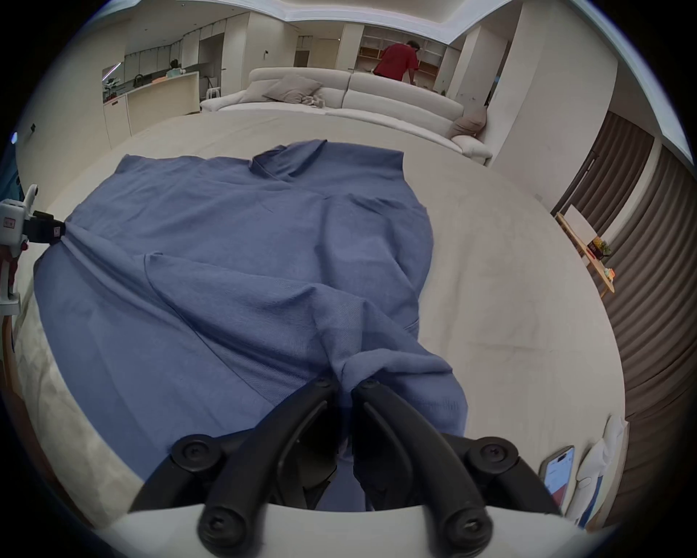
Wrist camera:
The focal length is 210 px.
pixel x=449, y=114 camera range - 1.40 m
distance to pixel x=277, y=177 minus distance to pixel x=456, y=284 - 0.05 m
less depth (pixel x=405, y=408 vs pixel x=194, y=207) - pixel x=405, y=408
pixel x=285, y=377-pixel x=425, y=331 closer to camera - pixel x=285, y=377
